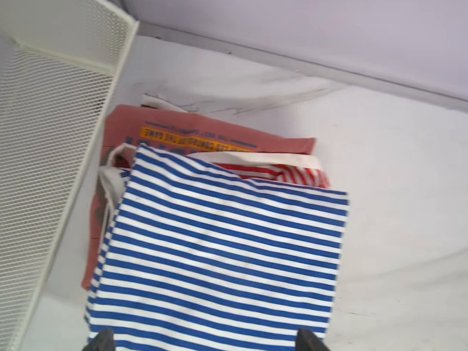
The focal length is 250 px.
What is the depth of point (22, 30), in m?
0.197
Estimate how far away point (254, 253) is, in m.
0.231
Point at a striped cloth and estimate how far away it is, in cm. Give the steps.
Location: (217, 270)
Opposite edges: (102, 251), (331, 305)
Size in the image = √((331 - 102)² + (305 - 251)²) = 235 px
True size ≈ 20.7 cm
Depth = focal length × true size / size in the image = 250 × 20.7 / 235 = 22.0 cm
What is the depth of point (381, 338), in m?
0.283
